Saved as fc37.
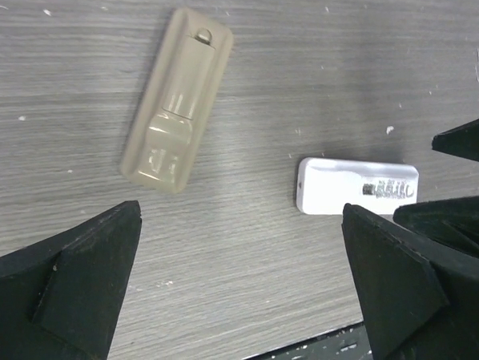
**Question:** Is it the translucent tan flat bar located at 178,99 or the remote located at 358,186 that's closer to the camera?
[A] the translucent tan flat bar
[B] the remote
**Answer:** [A]

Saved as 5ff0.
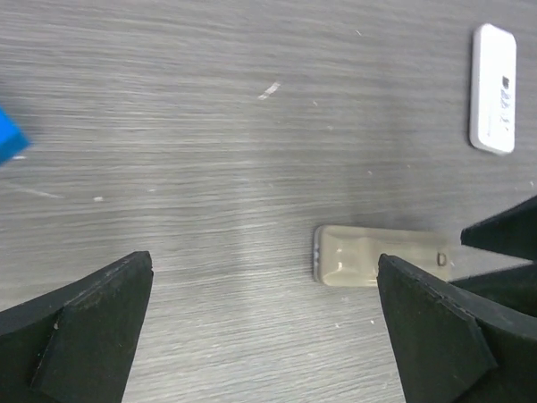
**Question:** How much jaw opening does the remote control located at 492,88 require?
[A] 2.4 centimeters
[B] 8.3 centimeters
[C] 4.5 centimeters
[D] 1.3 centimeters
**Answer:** [C]

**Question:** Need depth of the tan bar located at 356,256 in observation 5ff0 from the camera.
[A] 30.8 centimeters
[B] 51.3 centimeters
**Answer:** [A]

